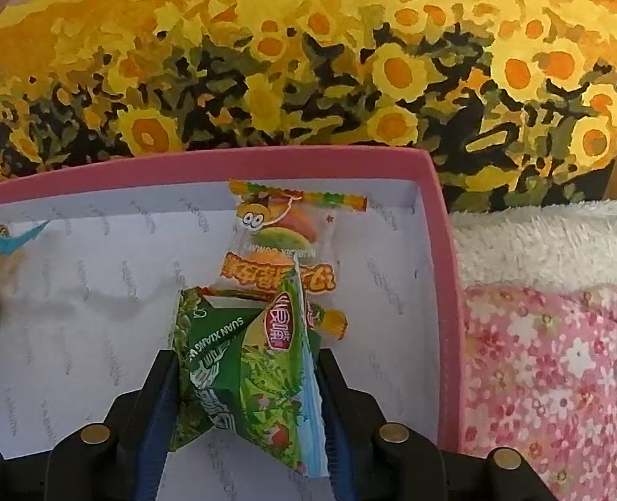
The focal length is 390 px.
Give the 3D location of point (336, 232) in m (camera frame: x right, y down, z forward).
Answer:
(0.011, -0.007, 0.152)

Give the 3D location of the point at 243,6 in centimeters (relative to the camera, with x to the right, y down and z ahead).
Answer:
(-1.9, -8.4, 11.3)

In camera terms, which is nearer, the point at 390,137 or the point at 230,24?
the point at 230,24

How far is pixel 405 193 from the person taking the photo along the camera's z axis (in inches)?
5.69

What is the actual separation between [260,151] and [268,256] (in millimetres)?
43

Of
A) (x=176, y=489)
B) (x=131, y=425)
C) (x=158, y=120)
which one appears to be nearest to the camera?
(x=131, y=425)

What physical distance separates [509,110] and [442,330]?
0.300ft

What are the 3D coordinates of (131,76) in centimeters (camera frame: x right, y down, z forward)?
(-6.7, -7.0, 13.1)

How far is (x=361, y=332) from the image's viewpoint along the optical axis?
133mm

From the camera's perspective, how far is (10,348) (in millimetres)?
142

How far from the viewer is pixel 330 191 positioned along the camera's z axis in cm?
14.8

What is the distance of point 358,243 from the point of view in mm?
149

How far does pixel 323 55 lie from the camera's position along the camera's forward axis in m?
0.126

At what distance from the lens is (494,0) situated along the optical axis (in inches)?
4.10

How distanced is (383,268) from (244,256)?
0.172 feet

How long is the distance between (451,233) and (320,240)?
4.4cm

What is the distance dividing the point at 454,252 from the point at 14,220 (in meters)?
0.224

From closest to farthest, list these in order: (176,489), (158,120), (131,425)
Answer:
(131,425), (176,489), (158,120)

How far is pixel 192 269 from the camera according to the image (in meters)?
0.152

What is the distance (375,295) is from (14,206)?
0.629ft

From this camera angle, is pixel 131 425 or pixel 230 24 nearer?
pixel 131 425

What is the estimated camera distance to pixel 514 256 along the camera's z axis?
0.139 meters
